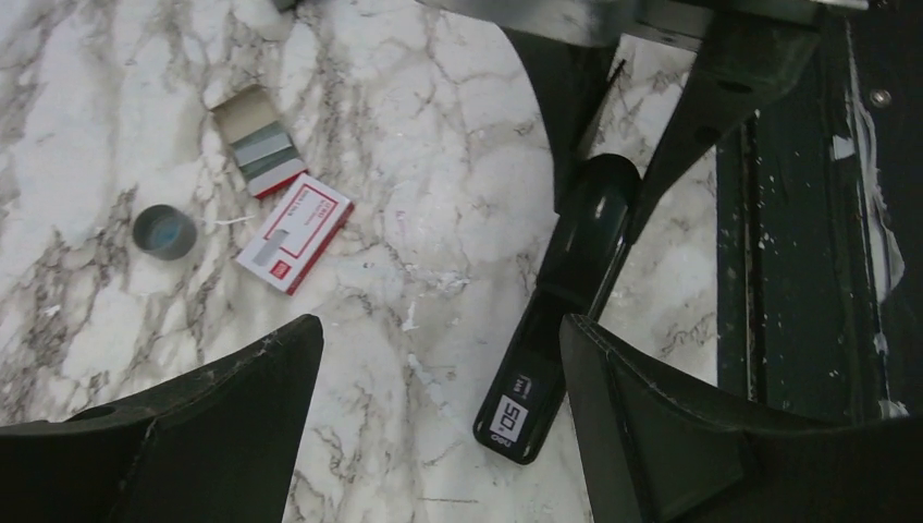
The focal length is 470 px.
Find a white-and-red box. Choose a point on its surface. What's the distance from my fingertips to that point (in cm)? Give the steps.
Where the fingertips would meet: pixel (442, 327), depth ≈ 14.9 cm
White-and-red box: pixel (280, 255), depth ≈ 28.1 cm
Ahead = object depth − fingertip depth = 28.1 − 14.9 = 13.2 cm
Right of the fingertips ≈ -10.4 cm
Down from the fingertips ≈ -2.6 cm
Distance = √(ahead² + right² + down²) = √(13.2² + (-10.4)² + (-2.6)²) = 17.0 cm
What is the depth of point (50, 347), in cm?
28.3
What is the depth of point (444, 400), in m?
0.263
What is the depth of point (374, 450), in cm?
25.7
